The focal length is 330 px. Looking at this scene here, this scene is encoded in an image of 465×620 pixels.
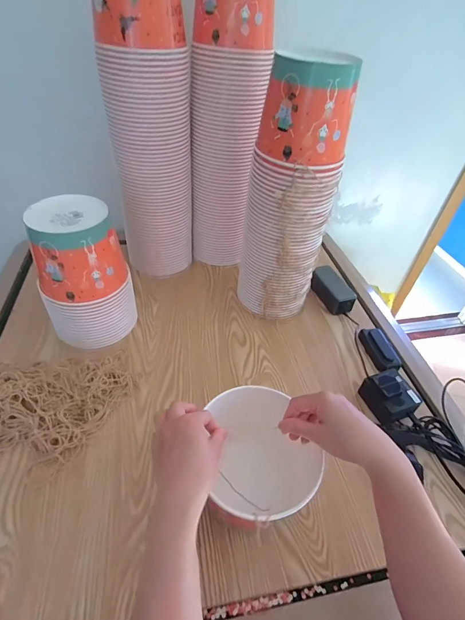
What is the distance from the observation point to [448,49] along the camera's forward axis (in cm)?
105.4

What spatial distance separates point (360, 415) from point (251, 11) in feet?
2.19

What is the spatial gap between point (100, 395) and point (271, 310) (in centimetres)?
38.2

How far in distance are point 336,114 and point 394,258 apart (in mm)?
1007

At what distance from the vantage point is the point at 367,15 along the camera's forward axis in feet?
3.92

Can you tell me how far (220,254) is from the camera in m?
0.89

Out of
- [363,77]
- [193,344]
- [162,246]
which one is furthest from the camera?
[363,77]

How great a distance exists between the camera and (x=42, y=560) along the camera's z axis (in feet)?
1.37

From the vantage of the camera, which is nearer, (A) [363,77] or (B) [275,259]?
(B) [275,259]

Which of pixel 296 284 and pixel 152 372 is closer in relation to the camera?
pixel 152 372

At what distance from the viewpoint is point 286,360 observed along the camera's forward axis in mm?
675

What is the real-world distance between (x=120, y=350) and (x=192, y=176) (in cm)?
41.9

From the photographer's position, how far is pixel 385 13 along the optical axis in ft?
3.79

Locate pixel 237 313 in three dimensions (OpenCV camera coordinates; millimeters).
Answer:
(12, 7, 759)

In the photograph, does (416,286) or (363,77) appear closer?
(363,77)

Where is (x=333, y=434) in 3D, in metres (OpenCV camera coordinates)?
(0.109, 0.134, 0.357)

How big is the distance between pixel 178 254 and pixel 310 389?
17.78 inches

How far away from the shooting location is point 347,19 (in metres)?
1.22

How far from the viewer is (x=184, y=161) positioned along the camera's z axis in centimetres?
71.0

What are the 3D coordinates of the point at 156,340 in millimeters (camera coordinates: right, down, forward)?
(-158, 63, 692)

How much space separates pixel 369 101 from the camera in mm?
1276

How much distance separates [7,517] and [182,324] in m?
0.42

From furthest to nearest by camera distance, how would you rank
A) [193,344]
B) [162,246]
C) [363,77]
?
[363,77], [162,246], [193,344]
